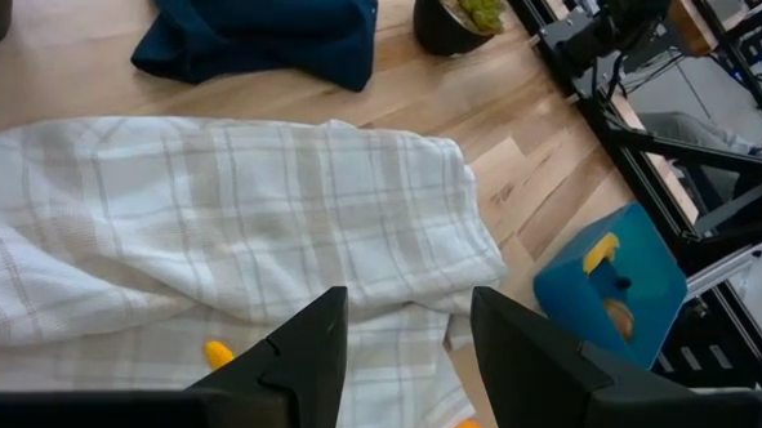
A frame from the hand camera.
sideways + vertical offset from gripper axis to the navy cloth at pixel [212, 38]
0.131 metres to the left and 0.087 metres up to line up with the navy cloth.

How far forward must the end effector still travel before its fingertips draw level with the navy cloth?
0.232 metres in the pointing direction.

